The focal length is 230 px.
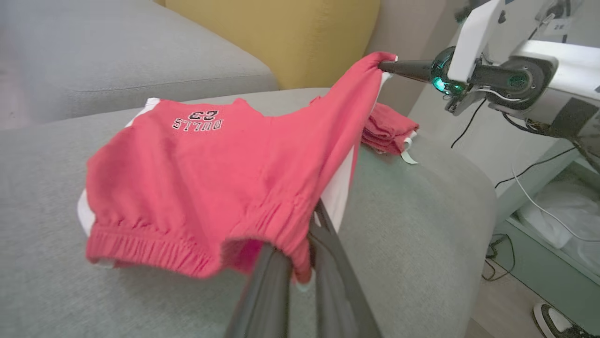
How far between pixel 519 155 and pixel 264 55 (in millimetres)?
927

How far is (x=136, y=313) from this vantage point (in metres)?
0.14

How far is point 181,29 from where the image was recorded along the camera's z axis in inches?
26.89

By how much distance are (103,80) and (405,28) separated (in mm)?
867

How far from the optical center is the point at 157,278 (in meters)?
0.16

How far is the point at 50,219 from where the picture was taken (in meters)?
0.17

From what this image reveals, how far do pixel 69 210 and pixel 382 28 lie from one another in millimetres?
973

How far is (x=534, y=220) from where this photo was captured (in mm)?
713

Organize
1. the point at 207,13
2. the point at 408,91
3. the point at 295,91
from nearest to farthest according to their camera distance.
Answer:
the point at 295,91 → the point at 408,91 → the point at 207,13

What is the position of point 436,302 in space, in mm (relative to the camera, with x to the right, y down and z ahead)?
(135, 121, 221)

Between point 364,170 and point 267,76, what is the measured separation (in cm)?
50.6

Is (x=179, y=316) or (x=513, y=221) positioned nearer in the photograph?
(x=179, y=316)

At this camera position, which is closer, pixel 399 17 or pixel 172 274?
pixel 172 274

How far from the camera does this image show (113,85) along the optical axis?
42.5cm

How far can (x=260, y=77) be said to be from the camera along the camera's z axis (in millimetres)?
667

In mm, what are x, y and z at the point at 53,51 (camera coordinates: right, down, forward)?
(-523, -272, 451)

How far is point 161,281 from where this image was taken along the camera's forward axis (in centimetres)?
16.0

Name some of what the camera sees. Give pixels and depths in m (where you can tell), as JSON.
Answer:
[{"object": "garment", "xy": [197, 141], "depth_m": 0.254}, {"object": "shoe", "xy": [558, 321]}]
